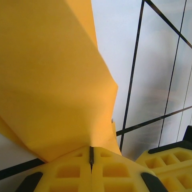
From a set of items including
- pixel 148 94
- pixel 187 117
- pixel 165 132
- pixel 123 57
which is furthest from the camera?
pixel 187 117

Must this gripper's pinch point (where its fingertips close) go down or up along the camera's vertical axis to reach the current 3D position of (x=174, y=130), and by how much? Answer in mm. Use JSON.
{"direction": "down", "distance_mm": 22}

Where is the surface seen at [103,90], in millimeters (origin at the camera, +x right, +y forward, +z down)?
(4, 89, -3)

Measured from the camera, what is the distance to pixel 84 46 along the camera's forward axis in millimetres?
72

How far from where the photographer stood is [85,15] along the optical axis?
0.07 m

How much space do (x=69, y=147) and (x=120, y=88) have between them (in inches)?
2.13

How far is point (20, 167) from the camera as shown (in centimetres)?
6.3

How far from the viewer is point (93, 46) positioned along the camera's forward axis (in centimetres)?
7.7

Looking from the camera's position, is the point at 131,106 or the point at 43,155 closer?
the point at 43,155

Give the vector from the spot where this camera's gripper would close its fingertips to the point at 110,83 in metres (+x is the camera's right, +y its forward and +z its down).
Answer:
(0.011, 0.000, -0.042)

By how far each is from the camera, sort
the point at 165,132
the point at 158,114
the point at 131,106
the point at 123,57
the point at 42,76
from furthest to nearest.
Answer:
the point at 165,132, the point at 158,114, the point at 131,106, the point at 123,57, the point at 42,76

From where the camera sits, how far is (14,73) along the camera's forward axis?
0.05m

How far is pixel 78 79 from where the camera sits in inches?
2.90

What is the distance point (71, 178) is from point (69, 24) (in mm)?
61

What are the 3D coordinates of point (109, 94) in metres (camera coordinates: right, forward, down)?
(0.008, 0.095, -0.001)

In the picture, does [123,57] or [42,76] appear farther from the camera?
[123,57]

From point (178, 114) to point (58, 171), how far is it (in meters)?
0.24

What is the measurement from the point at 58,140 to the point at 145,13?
0.11 meters

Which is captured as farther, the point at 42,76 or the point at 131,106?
the point at 131,106

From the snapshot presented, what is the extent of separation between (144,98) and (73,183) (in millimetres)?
106

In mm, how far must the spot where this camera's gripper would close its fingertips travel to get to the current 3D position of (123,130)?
41

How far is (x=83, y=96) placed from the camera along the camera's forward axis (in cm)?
7.8

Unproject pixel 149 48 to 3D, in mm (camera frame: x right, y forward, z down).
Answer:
(44, 134, -39)

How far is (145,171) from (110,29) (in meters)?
0.07

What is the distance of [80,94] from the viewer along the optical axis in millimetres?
76

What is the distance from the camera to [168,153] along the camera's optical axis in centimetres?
13.0

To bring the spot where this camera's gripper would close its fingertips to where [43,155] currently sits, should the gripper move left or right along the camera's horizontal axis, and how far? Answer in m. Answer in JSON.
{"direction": "left", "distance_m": 0.021}
